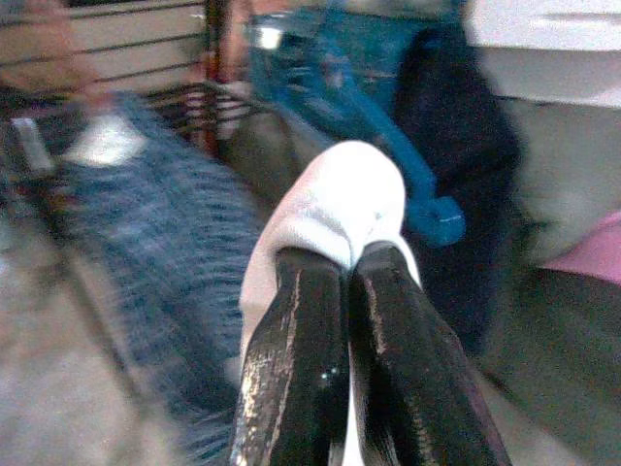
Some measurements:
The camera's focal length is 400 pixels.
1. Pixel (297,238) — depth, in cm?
8.2 cm
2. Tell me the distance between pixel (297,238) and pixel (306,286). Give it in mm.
15 mm
